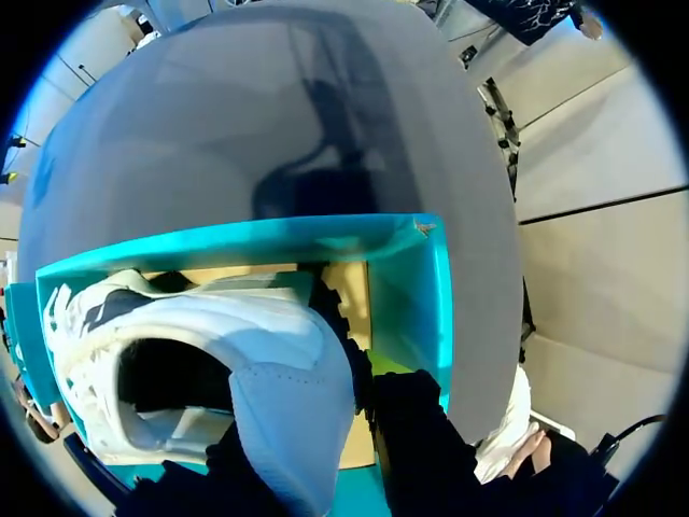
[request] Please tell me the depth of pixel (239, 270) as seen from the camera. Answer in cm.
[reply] 21.2 cm
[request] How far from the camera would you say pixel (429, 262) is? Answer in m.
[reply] 0.097 m
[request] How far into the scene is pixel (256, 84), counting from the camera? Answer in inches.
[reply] 8.8 in
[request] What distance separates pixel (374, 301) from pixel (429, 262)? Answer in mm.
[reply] 116 mm
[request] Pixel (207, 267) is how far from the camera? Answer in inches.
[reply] 7.6 in
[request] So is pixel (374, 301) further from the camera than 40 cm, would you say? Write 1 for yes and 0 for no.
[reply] 0
